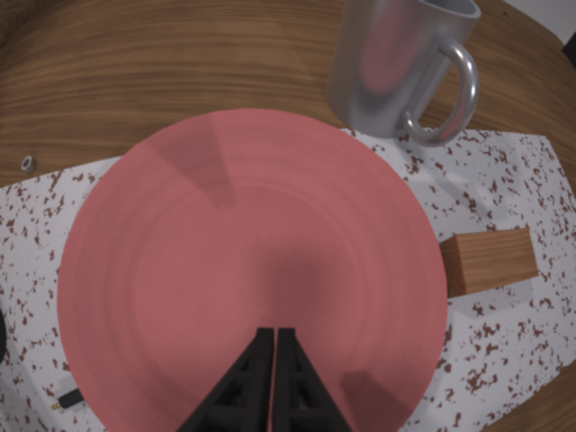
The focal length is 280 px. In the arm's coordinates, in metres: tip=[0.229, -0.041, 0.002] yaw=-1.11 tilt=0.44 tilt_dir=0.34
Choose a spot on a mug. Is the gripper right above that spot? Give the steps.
Mug: at (402, 67)
Spot straight below the gripper: (275, 332)
Offset right in the picture ≈ 0.065 m
Offset up in the picture ≈ 0.125 m
Picture right, in the arm's axes = (cos(yaw), sin(yaw)) = (cos(-1.11), sin(-1.11)) = (0.445, -0.896)
Picture up, in the arm's axes = (-sin(yaw), cos(yaw)) = (0.896, 0.445)
Move = offset right · picture right + offset up · picture up = 0.065 · (0.445, -0.896) + 0.125 · (0.896, 0.445) = (0.141, -0.003) m
New position = tip + move = (0.229, -0.041) + (0.141, -0.003) = (0.370, -0.044) m
Length of the move = √(0.141² + (-0.003)²) = 0.141 m
Lined up (within 0.02 m)? 0.141 ≥ 0.02, so no
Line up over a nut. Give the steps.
Nut: at (28, 165)
Spot straight below the gripper: (275, 332)
Offset right in the picture ≈ -0.209 m
Offset up in the picture ≈ 0.106 m
Picture right, in the arm's axes = (cos(yaw), sin(yaw)) = (cos(-1.11), sin(-1.11)) = (0.445, -0.896)
Picture up, in the arm's axes = (-sin(yaw), cos(yaw)) = (0.896, 0.445)
Move = offset right · picture right + offset up · picture up = -0.209 · (0.445, -0.896) + 0.106 · (0.896, 0.445) = (0.002, 0.234) m
New position = tip + move = (0.229, -0.041) + (0.002, 0.234) = (0.231, 0.193) m
Length of the move = √(0.002² + 0.234²) = 0.234 m
Lined up to begin with (within 0.02 m)? 0.234 ≥ 0.02, so no
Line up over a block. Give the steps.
Block: at (487, 260)
Spot straight below the gripper: (275, 332)
Offset right in the picture ≈ 0.113 m
Offset up in the picture ≈ 0.028 m
Picture right, in the arm's axes = (cos(yaw), sin(yaw)) = (cos(-1.11), sin(-1.11)) = (0.445, -0.896)
Picture up, in the arm's axes = (-sin(yaw), cos(yaw)) = (0.896, 0.445)
Move = offset right · picture right + offset up · picture up = 0.113 · (0.445, -0.896) + 0.028 · (0.896, 0.445) = (0.075, -0.089) m
New position = tip + move = (0.229, -0.041) + (0.075, -0.089) = (0.304, -0.130) m
Length of the move = √(0.075² + (-0.089)²) = 0.116 m
Lined up to begin with (within 0.02 m)? 0.116 ≥ 0.02, so no
